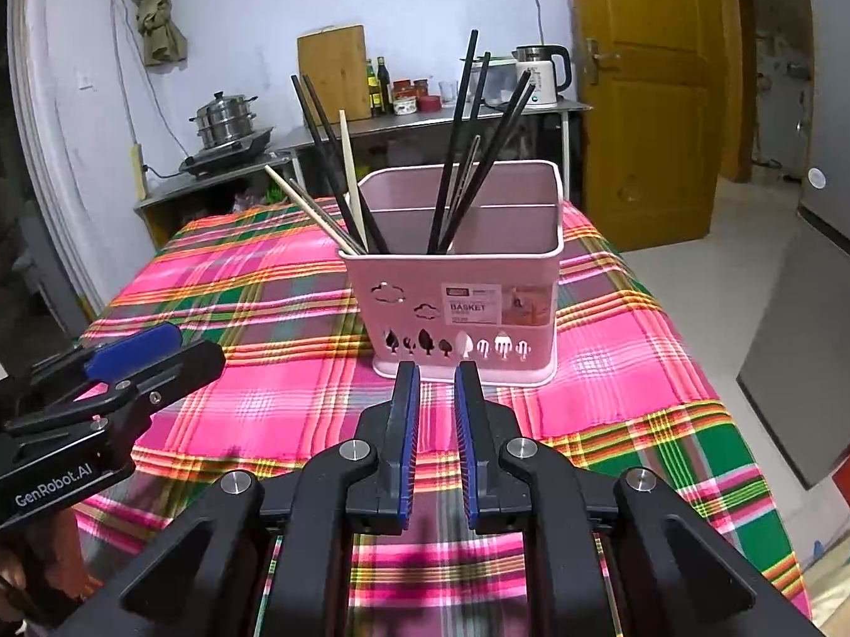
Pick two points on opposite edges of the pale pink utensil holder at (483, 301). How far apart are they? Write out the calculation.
Real span: about 13.6 cm
Opposite edges: (346, 265), (558, 274)
Span in pixels = sqrt((558 - 346)^2 + (274 - 265)^2) = 212 px
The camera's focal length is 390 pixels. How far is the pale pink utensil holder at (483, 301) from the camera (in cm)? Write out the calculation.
Depth = focal length * real span / span in pixels = 390 * 13.6 / 212 = 25.0 cm
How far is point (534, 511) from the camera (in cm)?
6.1
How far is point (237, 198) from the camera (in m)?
1.376
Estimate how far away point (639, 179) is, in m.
1.513
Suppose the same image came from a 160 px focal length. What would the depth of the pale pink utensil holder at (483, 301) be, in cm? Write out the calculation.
Depth = focal length * real span / span in pixels = 160 * 13.6 / 212 = 10.3 cm
